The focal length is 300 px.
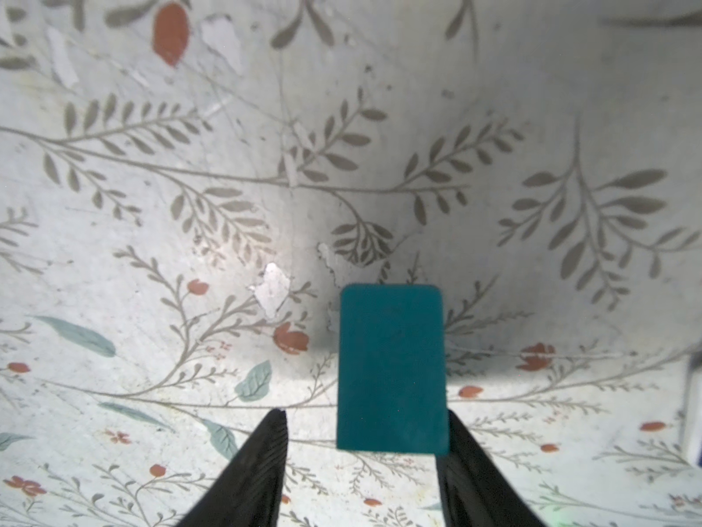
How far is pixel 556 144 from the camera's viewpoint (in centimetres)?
6.5

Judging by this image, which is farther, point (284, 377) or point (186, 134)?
point (284, 377)

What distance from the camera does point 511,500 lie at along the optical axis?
0.059m

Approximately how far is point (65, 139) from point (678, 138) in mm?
143

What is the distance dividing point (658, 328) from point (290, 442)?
0.448ft

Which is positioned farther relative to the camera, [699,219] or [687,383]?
[687,383]

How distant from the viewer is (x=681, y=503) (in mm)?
129

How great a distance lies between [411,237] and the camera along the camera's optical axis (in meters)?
0.079

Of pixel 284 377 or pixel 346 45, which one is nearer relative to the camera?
pixel 346 45

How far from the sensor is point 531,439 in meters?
0.116

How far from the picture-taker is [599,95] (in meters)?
0.060

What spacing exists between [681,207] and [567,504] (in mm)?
138

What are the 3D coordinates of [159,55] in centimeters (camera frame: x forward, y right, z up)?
(6.4, -4.1, 4.2)

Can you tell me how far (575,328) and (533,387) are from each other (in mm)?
26

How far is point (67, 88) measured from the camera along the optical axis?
69 mm

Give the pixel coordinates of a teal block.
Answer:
[391, 369]

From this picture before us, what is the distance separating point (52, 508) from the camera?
6.81 inches

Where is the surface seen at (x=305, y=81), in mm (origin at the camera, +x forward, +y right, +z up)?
(64, -10, 37)
